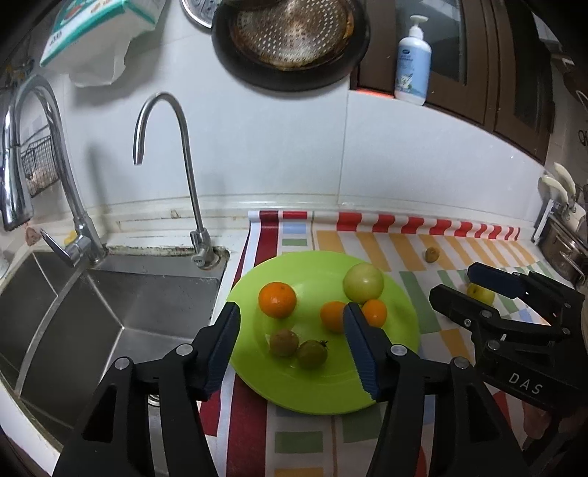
**Question:** Given the yellow-green fruit near (480,292) and the lime green plate near (331,388), return the one closer to the camera.
(A) the lime green plate
(B) the yellow-green fruit
**Answer:** A

**Question:** What gripper opening do I need for the large green fruit near (364,280)?
(A) 447 millimeters
(B) 49 millimeters
(C) 214 millimeters
(D) 102 millimeters
**Answer:** B

**Question:** Could you work out the distance between the lime green plate near (331,388) and the large green fruit near (364,280)?
(A) 247 millimeters
(B) 60 millimeters
(C) 30 millimeters
(D) 122 millimeters
**Answer:** D

